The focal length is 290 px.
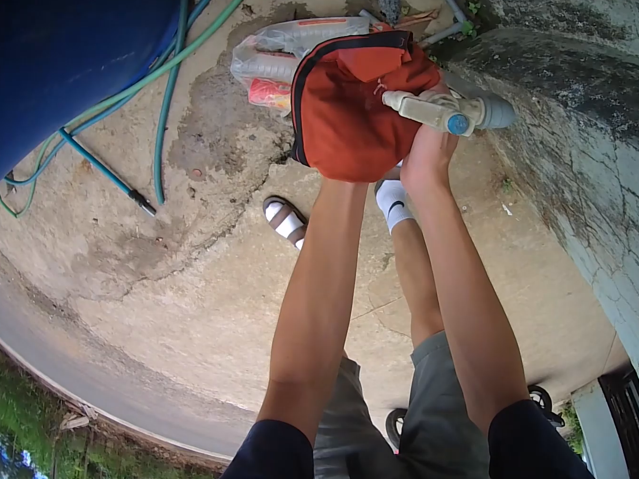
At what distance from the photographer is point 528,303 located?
44.01 inches

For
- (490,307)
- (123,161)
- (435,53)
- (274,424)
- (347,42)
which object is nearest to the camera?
(274,424)

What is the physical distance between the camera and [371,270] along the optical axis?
3.526 ft

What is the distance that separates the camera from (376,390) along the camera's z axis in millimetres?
1794

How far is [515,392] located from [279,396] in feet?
0.761

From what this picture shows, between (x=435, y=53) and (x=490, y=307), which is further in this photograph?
(x=435, y=53)

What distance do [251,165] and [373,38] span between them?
2.312 feet

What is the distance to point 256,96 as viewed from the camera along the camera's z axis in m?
0.671

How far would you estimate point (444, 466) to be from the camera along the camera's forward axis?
0.310m

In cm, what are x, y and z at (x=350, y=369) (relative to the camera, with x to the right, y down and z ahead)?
(5.9, 26.9, 56.1)

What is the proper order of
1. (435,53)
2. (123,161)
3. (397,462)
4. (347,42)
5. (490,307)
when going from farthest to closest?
1. (123,161)
2. (435,53)
3. (397,462)
4. (490,307)
5. (347,42)

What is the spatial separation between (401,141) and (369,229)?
647mm

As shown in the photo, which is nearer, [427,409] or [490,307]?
[490,307]

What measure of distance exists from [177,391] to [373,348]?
2075 millimetres

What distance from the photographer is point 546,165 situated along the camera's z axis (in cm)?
37.7

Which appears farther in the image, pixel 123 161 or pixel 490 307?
pixel 123 161

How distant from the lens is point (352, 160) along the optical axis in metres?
0.281

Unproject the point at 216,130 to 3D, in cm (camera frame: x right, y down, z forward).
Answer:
(-31.8, -32.6, 79.5)

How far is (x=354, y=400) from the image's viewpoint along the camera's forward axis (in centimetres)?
48.7

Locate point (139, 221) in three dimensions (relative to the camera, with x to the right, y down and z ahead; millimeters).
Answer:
(-730, -80, 1014)

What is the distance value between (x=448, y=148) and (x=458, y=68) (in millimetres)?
401

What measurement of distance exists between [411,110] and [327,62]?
13.8 cm

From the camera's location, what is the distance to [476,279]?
10.10 inches
